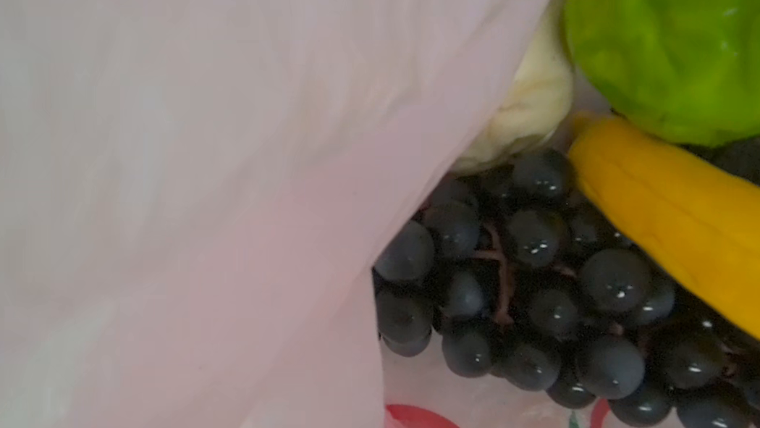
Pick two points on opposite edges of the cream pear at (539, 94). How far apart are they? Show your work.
Actual span ≈ 1.9 cm
Opposite edges: (513, 79), (567, 111)
Span in the image = sqrt((567 - 513)^2 + (111 - 79)^2) = 63 px
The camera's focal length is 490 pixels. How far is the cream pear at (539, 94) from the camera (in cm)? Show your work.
Depth = focal length * actual span / span in the image = 490 * 1.9 / 63 = 14.8 cm
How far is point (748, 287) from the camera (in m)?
0.116
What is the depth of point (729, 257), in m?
0.117
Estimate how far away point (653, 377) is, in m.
0.147
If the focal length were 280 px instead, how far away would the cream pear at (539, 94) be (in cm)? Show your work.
Depth = focal length * actual span / span in the image = 280 * 1.9 / 63 = 8.4 cm
